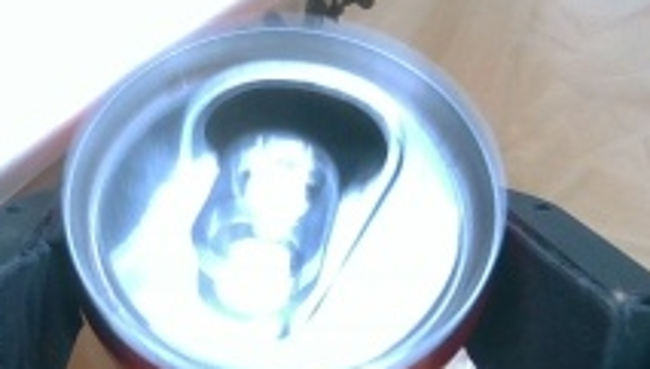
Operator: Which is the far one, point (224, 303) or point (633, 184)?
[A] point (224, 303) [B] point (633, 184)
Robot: [B]
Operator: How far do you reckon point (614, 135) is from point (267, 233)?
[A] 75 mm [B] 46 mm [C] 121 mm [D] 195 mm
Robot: [C]
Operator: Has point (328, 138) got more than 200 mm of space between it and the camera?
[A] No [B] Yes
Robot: [A]
